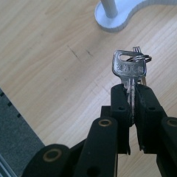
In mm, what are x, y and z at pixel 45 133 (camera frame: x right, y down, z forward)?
(-74, 78, 295)

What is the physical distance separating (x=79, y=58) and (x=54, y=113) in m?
0.107

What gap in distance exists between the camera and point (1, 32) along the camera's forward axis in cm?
34.4

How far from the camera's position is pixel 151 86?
24.7 cm

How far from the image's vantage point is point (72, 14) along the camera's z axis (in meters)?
0.301

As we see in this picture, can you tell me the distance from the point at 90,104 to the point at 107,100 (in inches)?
1.13

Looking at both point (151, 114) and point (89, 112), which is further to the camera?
point (89, 112)

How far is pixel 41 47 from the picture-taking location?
0.314 m

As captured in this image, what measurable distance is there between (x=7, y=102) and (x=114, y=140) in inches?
44.92

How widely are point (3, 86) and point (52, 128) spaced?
5.06 inches

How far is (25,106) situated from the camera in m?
0.311

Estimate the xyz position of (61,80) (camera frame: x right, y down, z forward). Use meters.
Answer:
(-0.046, -0.015, 0.295)

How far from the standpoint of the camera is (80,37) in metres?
0.293

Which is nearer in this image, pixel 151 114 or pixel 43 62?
pixel 151 114

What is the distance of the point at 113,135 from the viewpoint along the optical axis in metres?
0.063

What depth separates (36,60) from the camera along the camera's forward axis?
0.314 metres

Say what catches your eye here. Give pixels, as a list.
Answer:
- ring (147, 58)

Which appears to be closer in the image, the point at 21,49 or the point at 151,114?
the point at 151,114
